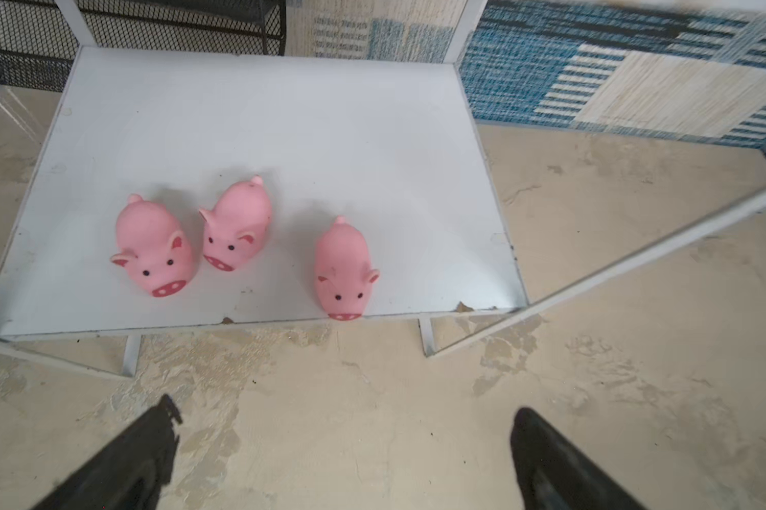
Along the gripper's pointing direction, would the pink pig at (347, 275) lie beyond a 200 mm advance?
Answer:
nope
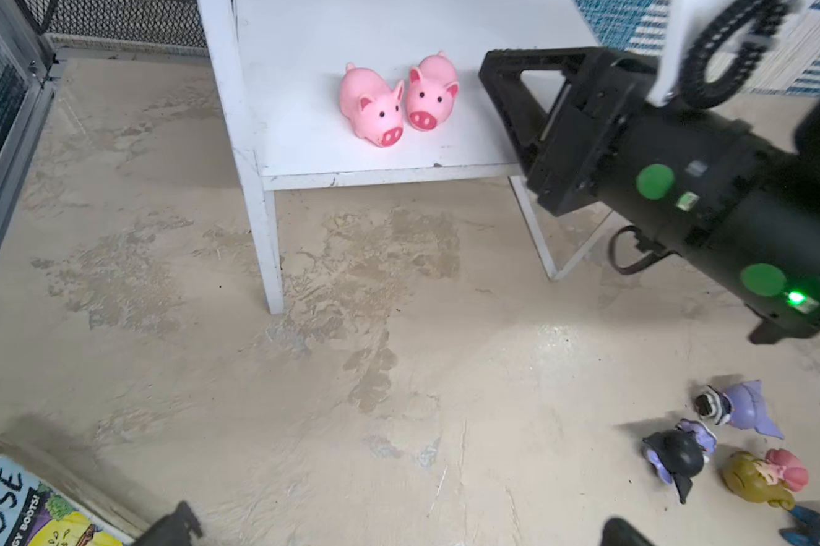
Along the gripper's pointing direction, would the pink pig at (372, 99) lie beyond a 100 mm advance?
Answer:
yep
